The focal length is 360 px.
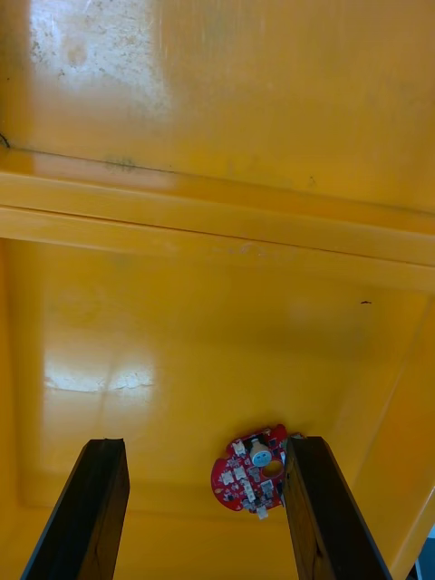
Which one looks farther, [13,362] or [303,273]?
[13,362]

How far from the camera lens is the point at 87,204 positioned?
16.2 centimetres

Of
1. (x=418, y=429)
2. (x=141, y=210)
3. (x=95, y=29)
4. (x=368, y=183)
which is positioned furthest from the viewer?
(x=418, y=429)

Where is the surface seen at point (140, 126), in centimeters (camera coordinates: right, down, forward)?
(-4.1, -9.2, 21.0)

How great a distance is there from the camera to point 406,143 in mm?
218

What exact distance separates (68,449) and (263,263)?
0.798 feet

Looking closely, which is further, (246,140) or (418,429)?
(418,429)

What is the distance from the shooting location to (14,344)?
0.260m

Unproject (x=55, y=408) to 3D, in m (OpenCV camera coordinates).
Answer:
(-0.122, 0.101, 0.282)

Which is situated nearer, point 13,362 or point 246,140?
point 246,140

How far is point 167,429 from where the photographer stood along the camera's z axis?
0.293 metres

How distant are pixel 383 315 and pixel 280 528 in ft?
0.755

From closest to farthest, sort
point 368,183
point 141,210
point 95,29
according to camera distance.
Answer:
point 141,210, point 95,29, point 368,183

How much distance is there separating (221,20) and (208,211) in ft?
0.370

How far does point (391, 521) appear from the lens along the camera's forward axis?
0.898 ft

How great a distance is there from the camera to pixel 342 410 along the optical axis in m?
0.292

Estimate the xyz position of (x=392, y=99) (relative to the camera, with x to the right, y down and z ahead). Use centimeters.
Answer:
(10.9, -10.8, 20.8)

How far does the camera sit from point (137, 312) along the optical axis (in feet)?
0.830

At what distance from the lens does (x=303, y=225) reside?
169 millimetres

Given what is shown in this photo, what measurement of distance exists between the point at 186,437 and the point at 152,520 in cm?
9.9

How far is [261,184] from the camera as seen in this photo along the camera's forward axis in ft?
0.734

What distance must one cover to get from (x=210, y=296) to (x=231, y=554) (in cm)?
24.0

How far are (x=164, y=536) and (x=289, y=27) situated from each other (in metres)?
0.397
